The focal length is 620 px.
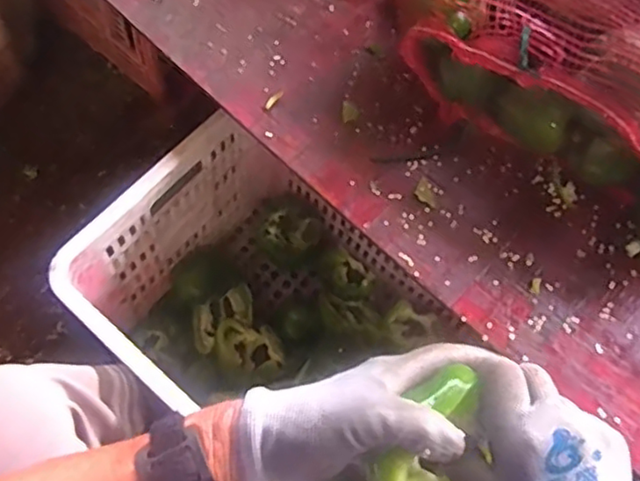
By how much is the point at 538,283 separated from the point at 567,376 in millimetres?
83

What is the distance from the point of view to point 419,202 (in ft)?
1.985

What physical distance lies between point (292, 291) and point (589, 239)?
1.453ft

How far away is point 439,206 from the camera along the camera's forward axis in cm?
60.5

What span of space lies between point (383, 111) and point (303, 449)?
399 mm

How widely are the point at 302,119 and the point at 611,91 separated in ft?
0.945

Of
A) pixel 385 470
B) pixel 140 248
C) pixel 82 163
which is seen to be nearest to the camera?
pixel 385 470

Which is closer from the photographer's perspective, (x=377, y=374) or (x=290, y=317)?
(x=377, y=374)

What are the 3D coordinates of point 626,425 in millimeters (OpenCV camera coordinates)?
(255, 151, 546)

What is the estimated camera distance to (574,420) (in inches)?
13.74

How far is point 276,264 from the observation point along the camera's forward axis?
92.3cm

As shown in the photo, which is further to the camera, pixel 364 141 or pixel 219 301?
pixel 219 301

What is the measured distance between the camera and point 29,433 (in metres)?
0.397

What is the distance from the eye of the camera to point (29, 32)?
1.090 metres

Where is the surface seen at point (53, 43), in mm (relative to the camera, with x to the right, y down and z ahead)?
(-500, -369, 1103)

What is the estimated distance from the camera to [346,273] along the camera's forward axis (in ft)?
2.950

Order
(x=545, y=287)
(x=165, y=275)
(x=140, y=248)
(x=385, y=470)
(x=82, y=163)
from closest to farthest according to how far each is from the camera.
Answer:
(x=385, y=470)
(x=545, y=287)
(x=140, y=248)
(x=165, y=275)
(x=82, y=163)

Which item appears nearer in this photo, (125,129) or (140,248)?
(140,248)

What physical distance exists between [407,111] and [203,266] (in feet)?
1.181

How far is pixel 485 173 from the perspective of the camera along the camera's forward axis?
63.2 cm

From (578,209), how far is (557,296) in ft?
0.327

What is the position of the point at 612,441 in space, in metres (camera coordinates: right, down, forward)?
(0.157, 0.106, 0.353)

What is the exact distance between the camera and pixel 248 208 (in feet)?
3.090
